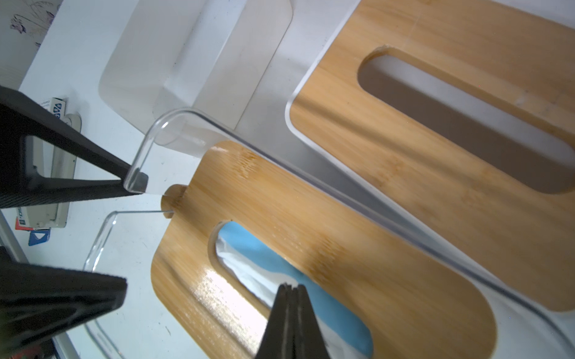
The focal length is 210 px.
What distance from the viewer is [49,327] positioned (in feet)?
0.248

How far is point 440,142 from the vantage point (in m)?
0.111

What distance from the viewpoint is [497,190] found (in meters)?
0.102

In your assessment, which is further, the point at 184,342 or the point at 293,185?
the point at 184,342

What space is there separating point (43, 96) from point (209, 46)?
0.333m

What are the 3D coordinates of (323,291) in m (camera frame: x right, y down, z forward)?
(0.018, 0.053, 0.105)

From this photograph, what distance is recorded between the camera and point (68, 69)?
1.079 feet

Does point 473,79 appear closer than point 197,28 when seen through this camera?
Yes

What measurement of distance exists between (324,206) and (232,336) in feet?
0.278

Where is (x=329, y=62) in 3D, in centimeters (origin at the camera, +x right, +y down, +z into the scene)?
(2.8, -7.2, 13.6)

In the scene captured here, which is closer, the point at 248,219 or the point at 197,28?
the point at 248,219

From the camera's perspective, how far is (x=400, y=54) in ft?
0.410

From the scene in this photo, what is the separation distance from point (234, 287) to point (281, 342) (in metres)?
0.062

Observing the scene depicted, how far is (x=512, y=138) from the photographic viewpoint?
145 millimetres

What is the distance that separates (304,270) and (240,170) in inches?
2.55

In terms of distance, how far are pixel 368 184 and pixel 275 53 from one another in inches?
6.60

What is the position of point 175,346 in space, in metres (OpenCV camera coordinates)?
(-0.115, 0.161, 0.213)

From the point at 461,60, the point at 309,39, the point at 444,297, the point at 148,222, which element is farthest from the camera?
the point at 148,222

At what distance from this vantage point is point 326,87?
134 mm

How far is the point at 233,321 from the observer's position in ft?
0.377

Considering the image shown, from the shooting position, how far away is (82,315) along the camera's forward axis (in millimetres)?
82

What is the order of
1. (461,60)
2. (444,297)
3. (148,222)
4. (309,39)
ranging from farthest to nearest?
(148,222) > (309,39) > (461,60) > (444,297)

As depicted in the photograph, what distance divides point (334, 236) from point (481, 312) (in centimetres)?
6.5
